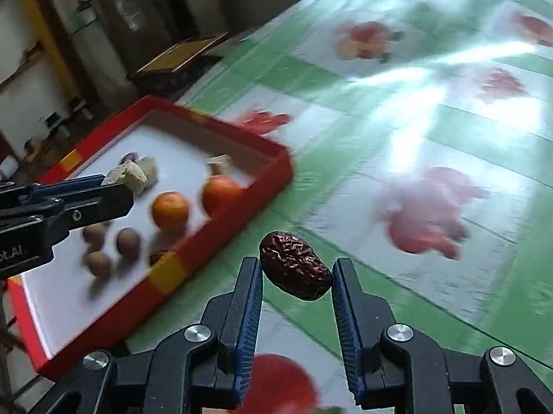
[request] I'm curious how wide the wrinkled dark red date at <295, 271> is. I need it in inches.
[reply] 0.7 in
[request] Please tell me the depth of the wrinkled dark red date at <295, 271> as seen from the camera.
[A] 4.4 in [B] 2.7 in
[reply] [A] 4.4 in
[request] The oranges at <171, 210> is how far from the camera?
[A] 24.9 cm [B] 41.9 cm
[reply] [A] 24.9 cm
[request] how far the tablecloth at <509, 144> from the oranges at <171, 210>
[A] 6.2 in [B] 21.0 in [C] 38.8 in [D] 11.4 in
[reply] [D] 11.4 in
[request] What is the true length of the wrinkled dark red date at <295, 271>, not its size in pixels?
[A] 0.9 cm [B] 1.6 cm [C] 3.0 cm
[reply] [C] 3.0 cm
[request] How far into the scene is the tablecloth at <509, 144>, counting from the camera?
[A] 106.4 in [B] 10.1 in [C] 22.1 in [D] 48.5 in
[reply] [B] 10.1 in
